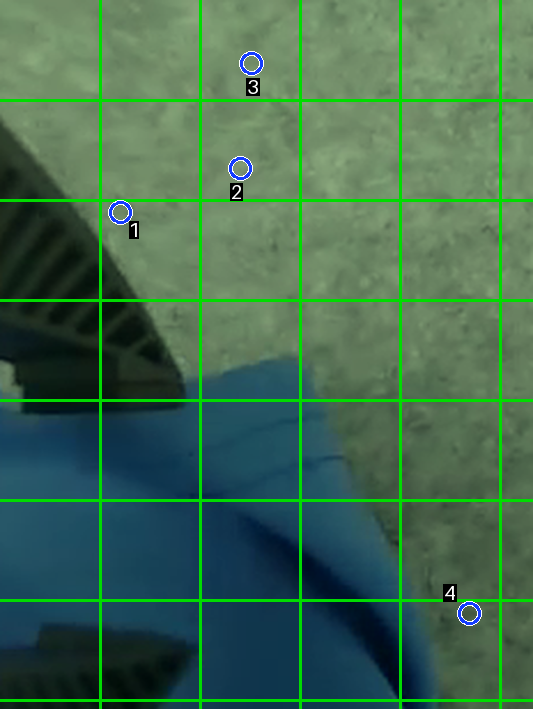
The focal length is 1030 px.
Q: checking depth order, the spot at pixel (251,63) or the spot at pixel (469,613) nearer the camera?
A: the spot at pixel (469,613)
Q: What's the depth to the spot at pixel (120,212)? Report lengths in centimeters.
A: about 17.5 centimeters
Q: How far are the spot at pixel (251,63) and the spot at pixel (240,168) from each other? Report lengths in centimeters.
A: about 1.9 centimeters
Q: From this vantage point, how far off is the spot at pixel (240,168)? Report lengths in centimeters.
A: about 17.6 centimeters
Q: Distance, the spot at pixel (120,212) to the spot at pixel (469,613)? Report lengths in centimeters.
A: about 8.6 centimeters
